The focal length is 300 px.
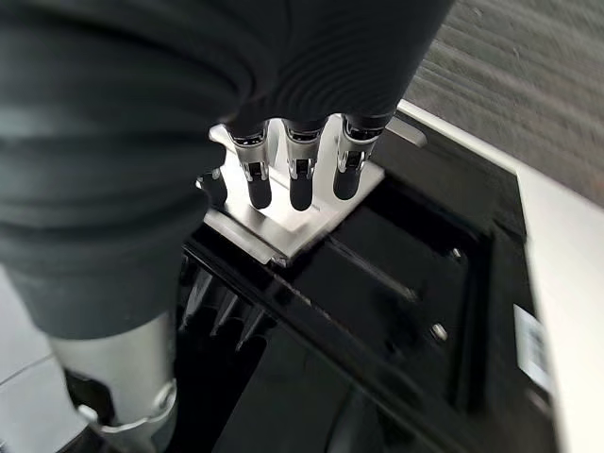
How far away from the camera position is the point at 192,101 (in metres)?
0.049

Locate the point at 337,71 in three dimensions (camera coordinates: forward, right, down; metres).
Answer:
(0.067, 0.011, -0.039)

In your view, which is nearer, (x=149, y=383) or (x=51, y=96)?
(x=51, y=96)

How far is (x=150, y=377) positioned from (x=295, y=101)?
77mm

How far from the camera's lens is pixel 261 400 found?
0.137 metres

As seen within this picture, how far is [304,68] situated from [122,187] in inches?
1.78

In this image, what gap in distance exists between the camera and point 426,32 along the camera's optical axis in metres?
0.065

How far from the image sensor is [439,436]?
0.117 meters

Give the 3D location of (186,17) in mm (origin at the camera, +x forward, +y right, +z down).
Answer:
(40, -14, -30)

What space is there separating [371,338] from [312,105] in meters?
0.117

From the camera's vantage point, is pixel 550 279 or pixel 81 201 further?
pixel 550 279

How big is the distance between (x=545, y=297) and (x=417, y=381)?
0.119m

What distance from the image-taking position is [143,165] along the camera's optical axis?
0.157ft

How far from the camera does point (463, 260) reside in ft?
0.636

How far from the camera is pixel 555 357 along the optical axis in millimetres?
161

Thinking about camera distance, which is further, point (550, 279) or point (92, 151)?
point (550, 279)

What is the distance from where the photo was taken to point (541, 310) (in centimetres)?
18.0
